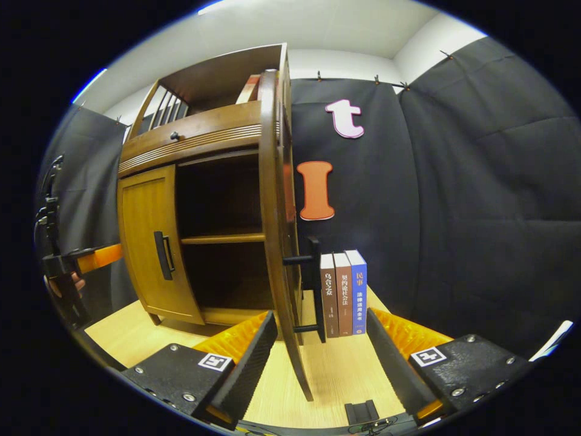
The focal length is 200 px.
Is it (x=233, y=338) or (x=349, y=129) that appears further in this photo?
(x=349, y=129)

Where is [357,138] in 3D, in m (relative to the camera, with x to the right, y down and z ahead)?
(0.331, -0.465, 0.880)

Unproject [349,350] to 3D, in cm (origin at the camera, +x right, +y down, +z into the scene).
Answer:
(14.9, 41.2, 39.8)

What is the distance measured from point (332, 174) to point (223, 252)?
0.664 meters

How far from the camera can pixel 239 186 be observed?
0.803 metres

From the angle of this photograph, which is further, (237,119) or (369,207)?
(369,207)

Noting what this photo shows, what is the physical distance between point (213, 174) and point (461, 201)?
103.6 centimetres

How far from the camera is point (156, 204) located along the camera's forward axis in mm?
452

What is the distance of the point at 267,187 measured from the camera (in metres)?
0.140

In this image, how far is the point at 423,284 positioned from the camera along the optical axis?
826mm

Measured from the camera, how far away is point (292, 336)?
0.147 meters

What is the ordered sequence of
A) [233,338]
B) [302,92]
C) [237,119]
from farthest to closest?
[302,92] → [237,119] → [233,338]

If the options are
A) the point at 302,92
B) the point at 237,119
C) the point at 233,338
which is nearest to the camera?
the point at 233,338

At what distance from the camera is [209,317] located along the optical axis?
510mm

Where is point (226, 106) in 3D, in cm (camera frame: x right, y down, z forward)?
(-18.5, -34.0, 42.8)

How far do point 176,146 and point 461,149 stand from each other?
1094 millimetres

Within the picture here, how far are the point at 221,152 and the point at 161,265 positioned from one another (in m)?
0.361

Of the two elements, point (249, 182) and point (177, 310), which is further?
point (249, 182)

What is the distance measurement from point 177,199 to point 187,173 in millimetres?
135

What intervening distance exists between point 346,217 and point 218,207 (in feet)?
1.940

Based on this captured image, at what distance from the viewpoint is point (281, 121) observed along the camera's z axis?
1.426 feet

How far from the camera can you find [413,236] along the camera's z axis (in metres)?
0.854

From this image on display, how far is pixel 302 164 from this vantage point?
2.936 feet
